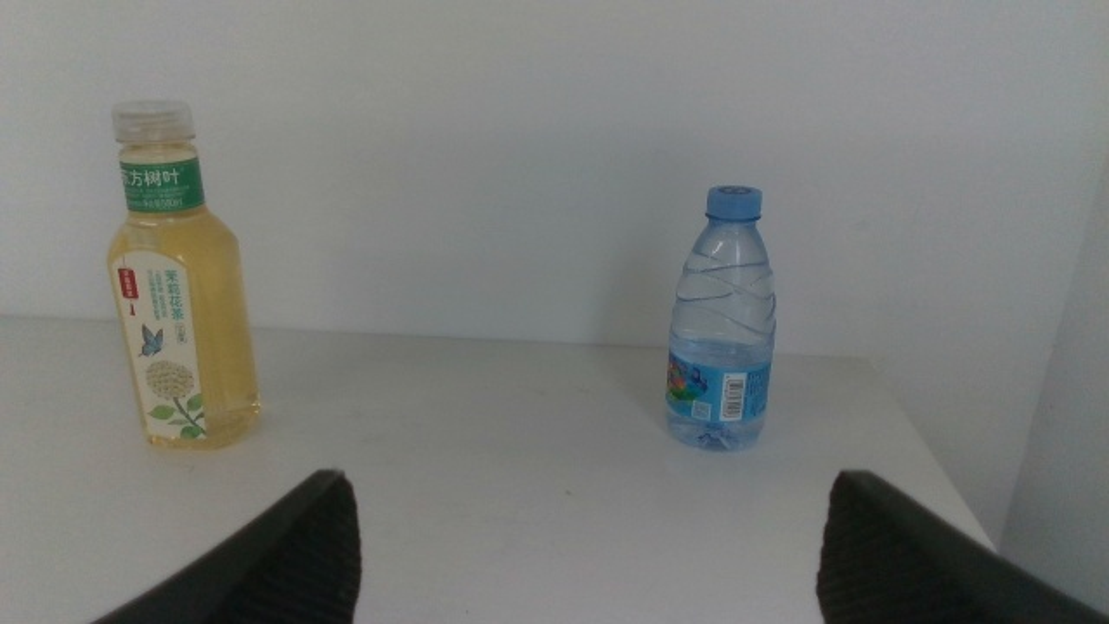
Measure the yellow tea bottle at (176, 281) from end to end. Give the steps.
Physical size ~ 20.8 cm
Edge pixels: (147, 100), (204, 447)
Apparent size = sqrt((204 - 147)**2 + (447 - 100)**2) = 352 px
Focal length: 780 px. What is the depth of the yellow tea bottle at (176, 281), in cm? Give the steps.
Distance from the camera = focal length * physical size / apparent size = 780 * 20.8 / 352 = 46.1 cm
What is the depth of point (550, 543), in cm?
41.4
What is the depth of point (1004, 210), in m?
0.592
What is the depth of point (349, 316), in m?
0.680
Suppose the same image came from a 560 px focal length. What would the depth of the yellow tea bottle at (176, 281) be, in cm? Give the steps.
Distance from the camera = focal length * physical size / apparent size = 560 * 20.8 / 352 = 33.1 cm
